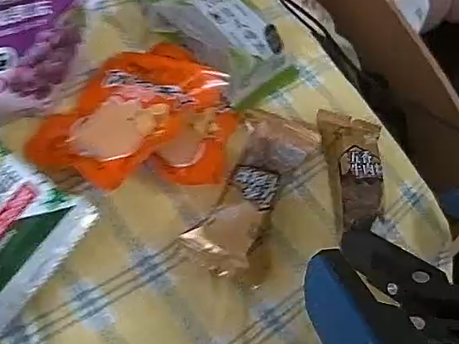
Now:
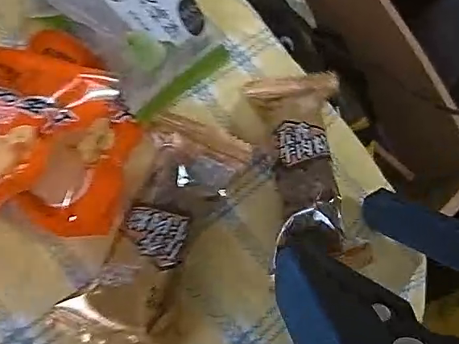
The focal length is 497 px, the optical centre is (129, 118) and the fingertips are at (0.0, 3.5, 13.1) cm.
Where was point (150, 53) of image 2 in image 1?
[245, 63]
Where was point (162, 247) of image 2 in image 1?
[260, 194]
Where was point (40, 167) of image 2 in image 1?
[170, 135]
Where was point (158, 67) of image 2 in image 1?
[250, 74]
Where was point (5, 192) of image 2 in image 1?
[147, 148]
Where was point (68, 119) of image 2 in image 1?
[191, 102]
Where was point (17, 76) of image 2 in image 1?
[147, 72]
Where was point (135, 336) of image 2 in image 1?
[238, 261]
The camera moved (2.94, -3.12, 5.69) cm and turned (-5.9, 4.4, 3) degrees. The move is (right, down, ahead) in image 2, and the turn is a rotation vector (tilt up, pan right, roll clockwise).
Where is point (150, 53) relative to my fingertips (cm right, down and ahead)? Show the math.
In image 1: (245, 63)
Lens distortion: small
Without the rotation = (245, 63) rotated by (5.9, -4.4, -3) degrees = (203, 7)
Shift in x = 203 - 150 = 53 px
Pixels from centre = 203 - 129 = 74 px
Depth = (focal length × move right - pixels from centre × move ahead) / shift = (497 × 2.94 - 74 × 5.69) / 53 = (1461.18 - 421.06) / 53 = 1040.12 / 53 = 19.6 cm
Right of the camera = (x - centre x) × depth / focal length = (150 - 129) × 19.6 / 497 = 0.8 cm
Down from the camera = (y - centre y) × depth / focal length = (53 - 118) × 19.6 / 497 = -2.6 cm
From the fingertips = (right, down, depth) - fingertips = (0.8, -2.6, 19.6) - (0.0, 3.5, 13.1) = (0.8, -6.1, 6.5) cm
Between the fingers? no
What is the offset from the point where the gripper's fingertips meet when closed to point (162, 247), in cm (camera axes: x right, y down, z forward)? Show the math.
In image 1: (260, 194)
Lens distortion: small
Without the rotation = (260, 194) rotated by (5.9, -4.4, -3) degrees = (221, 136)
Shift in y = 136 - 247 = -111 px
Pixels from centre = 136 - 118 = 18 px
Depth = (focal length × move down - pixels from centre × move ahead) / shift = (497 × (-3.12) - 18 × 5.69) / (-111) = (-1550.64 - 102.42) / (-111) = -1653.06 / (-111) = 14.9 cm
Right of the camera = (x - centre x) × depth / focal length = (162 - 129) × 14.9 / 497 = 1.0 cm
Down from the camera = (y - centre y) × depth / focal length = (247 - 118) × 14.9 / 497 = 3.9 cm
From the fingertips = (right, down, depth) - fingertips = (1.0, 3.9, 14.9) - (0.0, 3.5, 13.1) = (1.0, 0.4, 1.8) cm
Between the fingers? no
